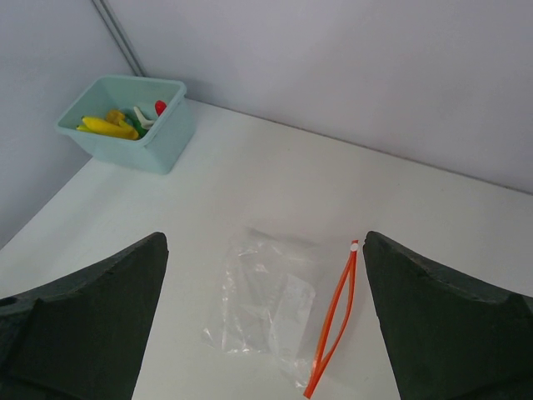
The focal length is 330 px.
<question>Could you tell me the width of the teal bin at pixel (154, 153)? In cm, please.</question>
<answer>31.2 centimetres</answer>
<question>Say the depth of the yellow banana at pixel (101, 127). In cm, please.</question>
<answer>76.8 centimetres</answer>
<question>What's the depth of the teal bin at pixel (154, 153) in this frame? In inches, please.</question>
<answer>29.4 inches</answer>
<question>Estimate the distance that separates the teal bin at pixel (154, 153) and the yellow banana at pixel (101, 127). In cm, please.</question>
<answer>15.3 centimetres</answer>
